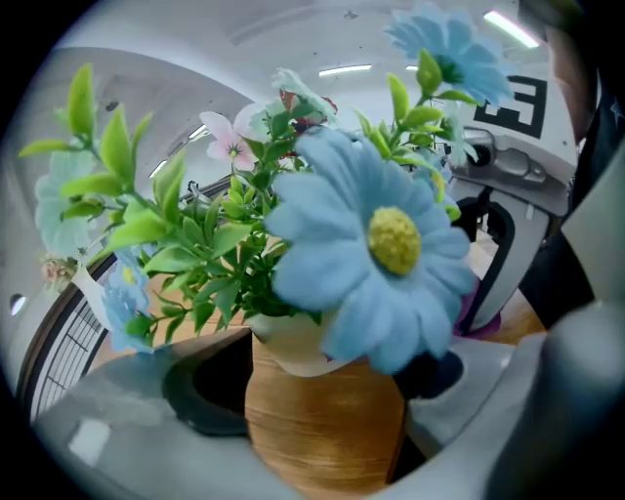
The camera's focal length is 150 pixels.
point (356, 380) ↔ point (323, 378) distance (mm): 27
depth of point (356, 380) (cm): 9
